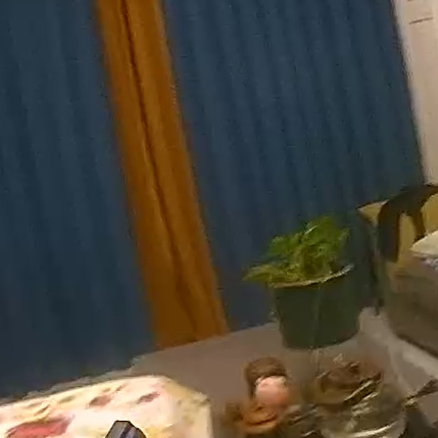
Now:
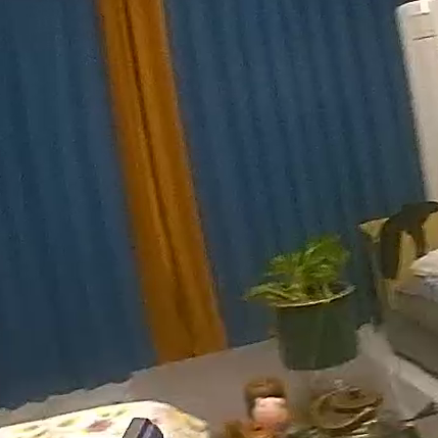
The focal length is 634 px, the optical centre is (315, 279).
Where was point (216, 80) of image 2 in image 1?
[213, 66]
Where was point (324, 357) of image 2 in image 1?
[323, 335]
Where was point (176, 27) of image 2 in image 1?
[172, 14]
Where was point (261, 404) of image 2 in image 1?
[263, 384]
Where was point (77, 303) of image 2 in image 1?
[78, 292]
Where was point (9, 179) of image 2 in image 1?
[8, 169]
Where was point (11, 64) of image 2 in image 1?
[8, 56]
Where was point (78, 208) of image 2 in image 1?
[77, 197]
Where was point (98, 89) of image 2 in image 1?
[95, 78]
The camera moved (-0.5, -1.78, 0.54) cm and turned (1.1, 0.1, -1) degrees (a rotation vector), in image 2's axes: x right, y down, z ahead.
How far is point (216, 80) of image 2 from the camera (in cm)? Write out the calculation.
In image 1: (213, 66)
Lens distortion: too large to triangulate
Depth by eye: about 313.3 cm
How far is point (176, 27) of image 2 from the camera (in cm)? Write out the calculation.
In image 1: (172, 14)
Lens distortion: too large to triangulate
Depth by eye: about 304.4 cm
